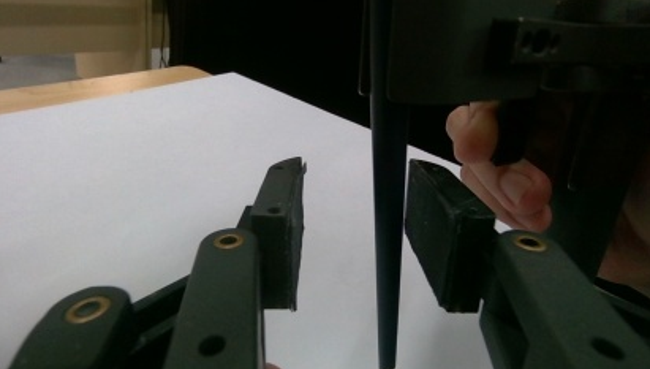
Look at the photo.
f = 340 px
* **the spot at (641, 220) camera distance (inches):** 5
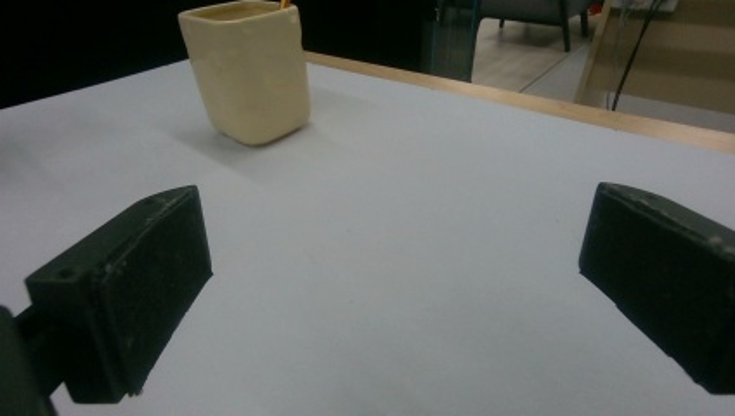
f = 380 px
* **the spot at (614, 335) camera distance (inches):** 7
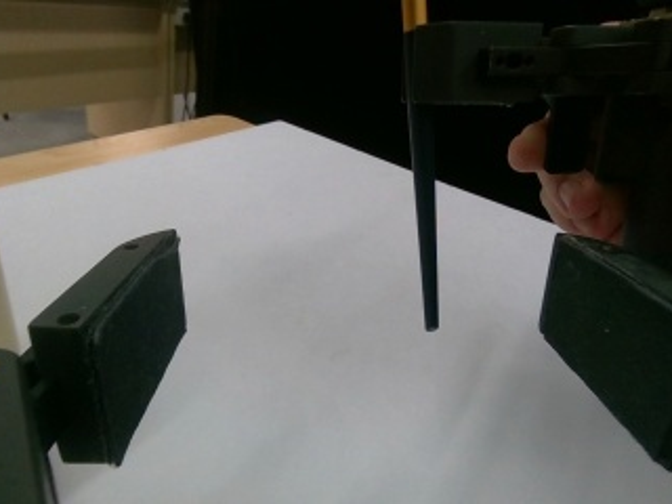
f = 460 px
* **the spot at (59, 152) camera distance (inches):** 18
